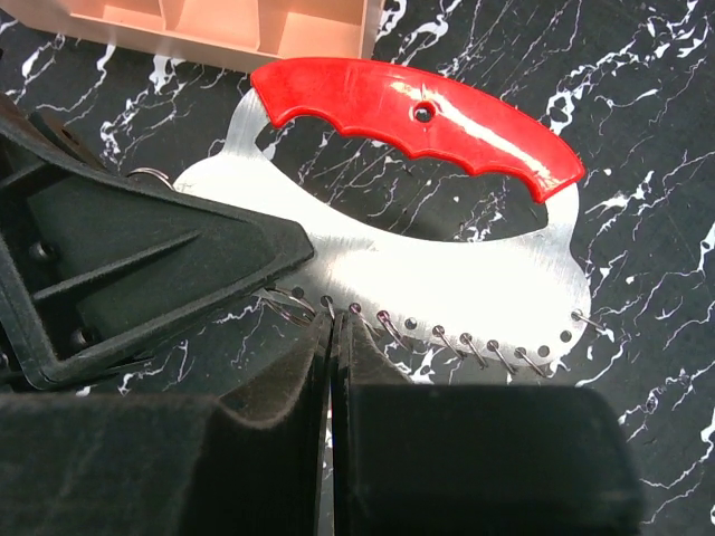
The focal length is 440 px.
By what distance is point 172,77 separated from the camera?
39.2 centimetres

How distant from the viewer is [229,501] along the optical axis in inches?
1.42

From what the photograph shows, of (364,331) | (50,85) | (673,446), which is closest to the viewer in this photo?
(364,331)

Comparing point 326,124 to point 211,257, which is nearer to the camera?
point 211,257

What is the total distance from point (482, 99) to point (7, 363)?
168mm

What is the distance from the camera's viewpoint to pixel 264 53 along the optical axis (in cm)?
34.4

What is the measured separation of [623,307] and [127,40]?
47.7 cm

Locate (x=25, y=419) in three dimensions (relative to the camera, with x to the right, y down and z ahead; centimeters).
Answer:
(-2.5, 1.1, 3.2)

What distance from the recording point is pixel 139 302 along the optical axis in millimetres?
138

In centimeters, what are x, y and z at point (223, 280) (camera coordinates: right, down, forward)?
(-4.2, 0.3, 13.9)

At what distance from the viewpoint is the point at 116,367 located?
0.477ft

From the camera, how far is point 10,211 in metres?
0.131

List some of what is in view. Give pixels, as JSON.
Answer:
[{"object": "keyring", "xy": [387, 324]}, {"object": "red grip", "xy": [423, 105]}]

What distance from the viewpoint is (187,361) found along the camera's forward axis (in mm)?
380

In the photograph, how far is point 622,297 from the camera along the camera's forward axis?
355 mm

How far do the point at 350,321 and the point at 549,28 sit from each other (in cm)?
36.2

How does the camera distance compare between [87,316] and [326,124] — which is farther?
[326,124]

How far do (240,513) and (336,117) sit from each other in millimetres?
135
